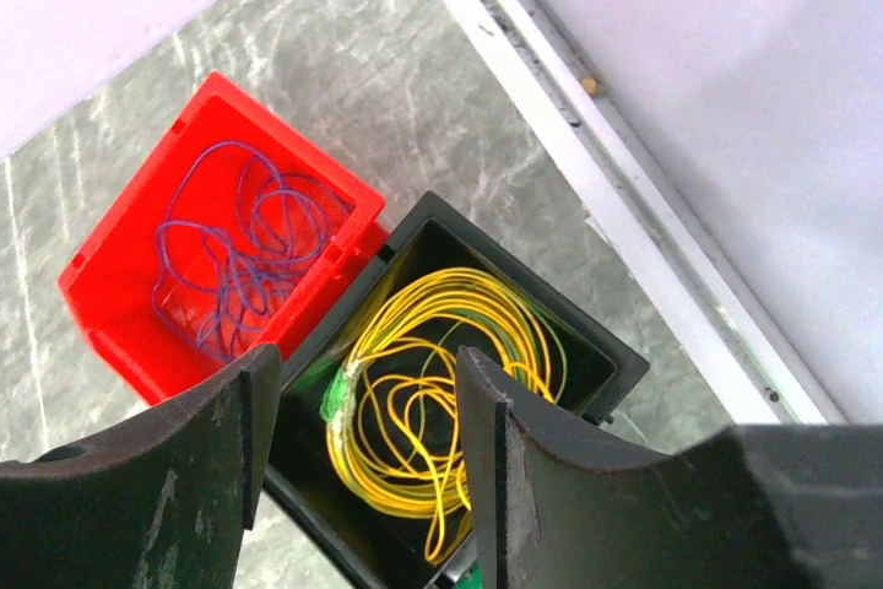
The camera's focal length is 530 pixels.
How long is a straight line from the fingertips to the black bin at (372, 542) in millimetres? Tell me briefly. Around 178 mm to the black bin.
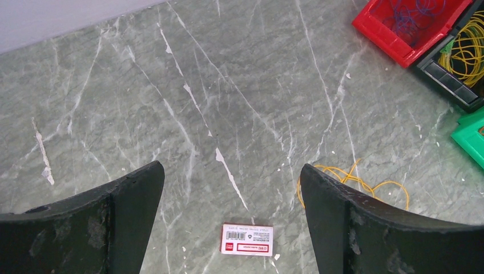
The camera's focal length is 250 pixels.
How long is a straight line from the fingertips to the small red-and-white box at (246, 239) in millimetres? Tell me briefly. Around 215 mm to the small red-and-white box.
